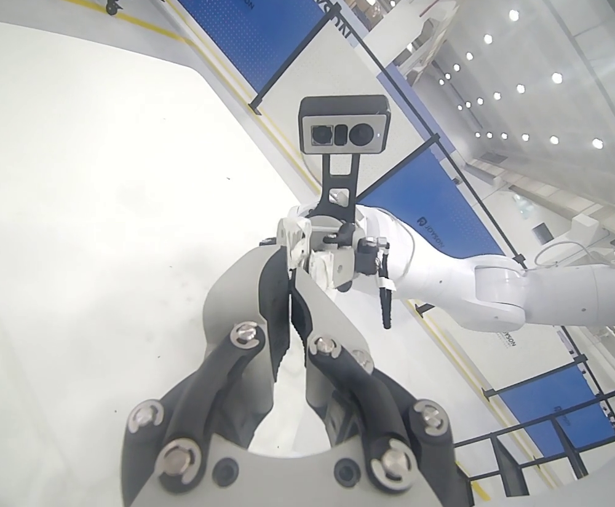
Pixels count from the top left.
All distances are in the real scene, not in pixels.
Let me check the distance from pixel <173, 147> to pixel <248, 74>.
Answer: Approx. 3.15 m
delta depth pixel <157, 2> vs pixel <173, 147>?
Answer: Approx. 2.41 m
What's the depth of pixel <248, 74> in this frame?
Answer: Approx. 3.08 m
